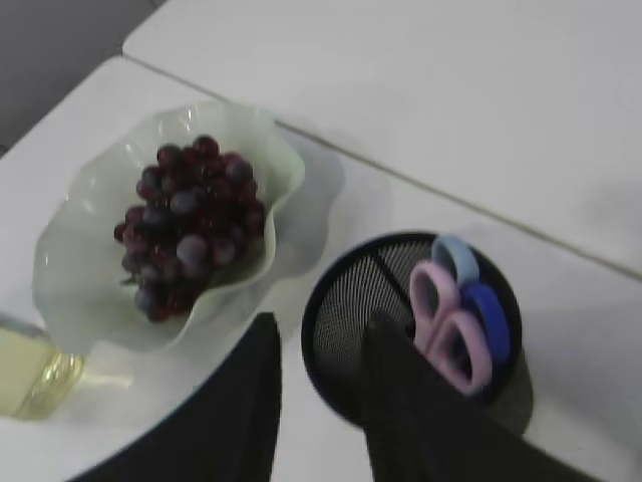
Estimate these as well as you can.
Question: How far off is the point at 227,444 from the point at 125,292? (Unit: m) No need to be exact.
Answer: About 0.35 m, straight-line.

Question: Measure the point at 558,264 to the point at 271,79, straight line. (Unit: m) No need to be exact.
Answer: About 0.32 m apart.

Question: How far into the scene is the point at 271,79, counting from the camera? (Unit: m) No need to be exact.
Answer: The point at 271,79 sits about 0.48 m away.

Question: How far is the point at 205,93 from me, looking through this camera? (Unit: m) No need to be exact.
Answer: 0.51 m.

